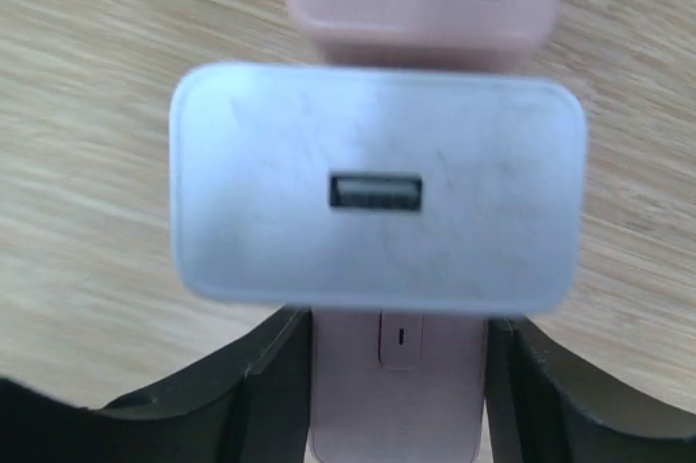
Cropping in from just one edge, from which edge, top or bottom, would the strip survive longer than the white plug? Answer: Top.
If pixel rows were numbered from the bottom of the photo upward, which of the white plug or the strip would sit on a lower-numbered row? Answer: The strip.
